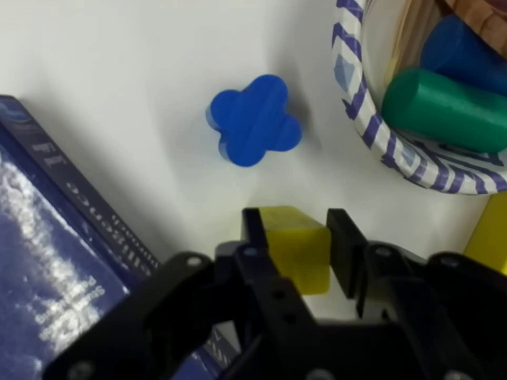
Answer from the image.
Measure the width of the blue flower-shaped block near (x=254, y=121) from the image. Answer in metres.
0.034 m
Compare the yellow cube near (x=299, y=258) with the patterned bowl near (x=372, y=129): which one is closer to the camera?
The yellow cube
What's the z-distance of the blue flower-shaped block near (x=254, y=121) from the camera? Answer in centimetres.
17.9 cm
